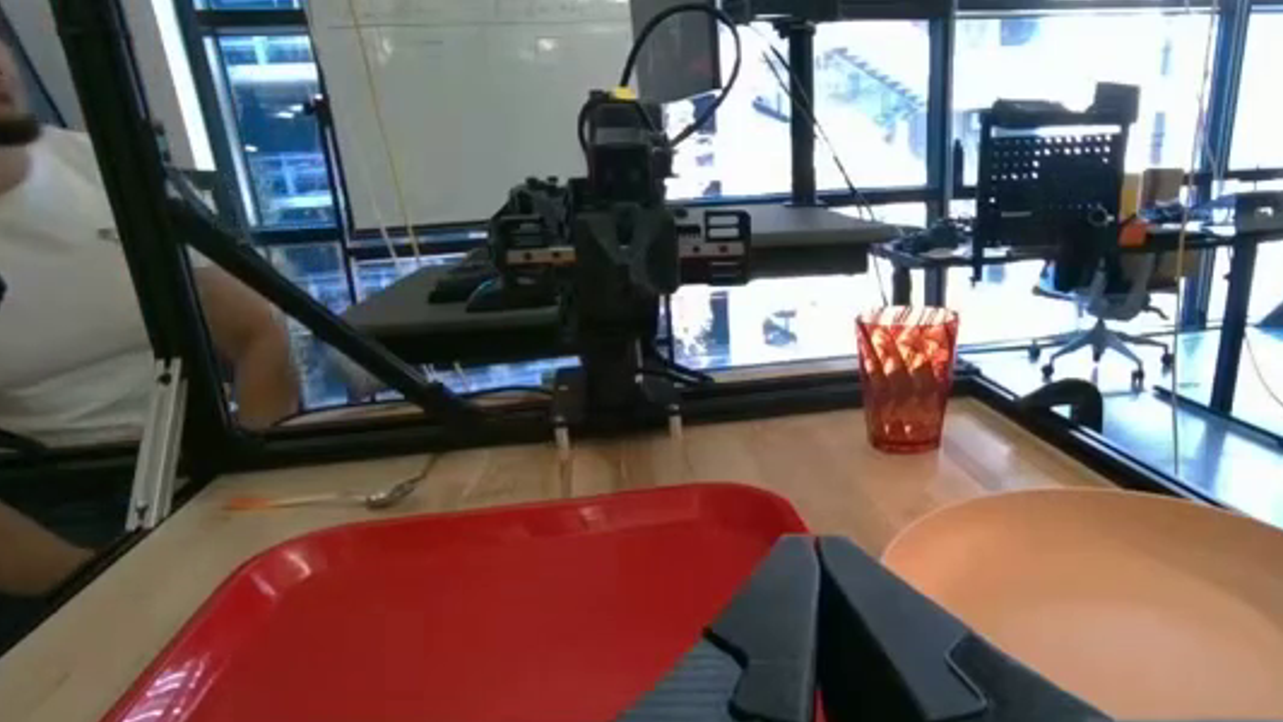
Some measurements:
For the cup to get to the plate seen at (1190,614), it must be dragged across the image to the right.
the cup is the destination; in depth from the camera, the plate seen at (1190,614) goes farther
The way the cup must go, vertically in the frame, to land at the plate seen at (1190,614) is down.
